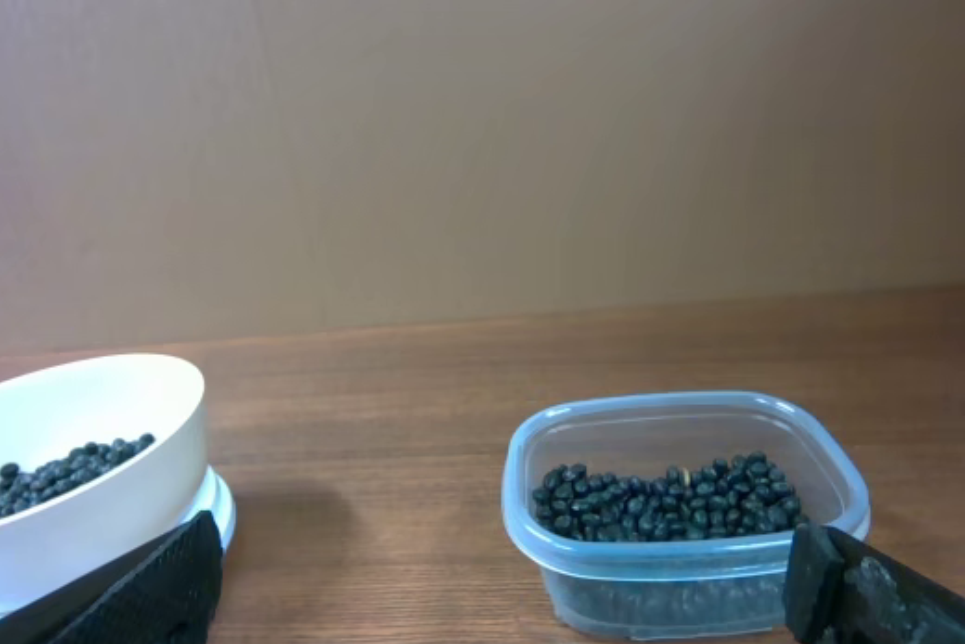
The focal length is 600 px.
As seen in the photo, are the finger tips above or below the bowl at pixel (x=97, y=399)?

Below.

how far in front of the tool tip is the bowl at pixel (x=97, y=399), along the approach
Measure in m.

About 0.259m.

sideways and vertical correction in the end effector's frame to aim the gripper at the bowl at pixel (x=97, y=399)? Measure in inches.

10.7in to the left; 5.0in down.

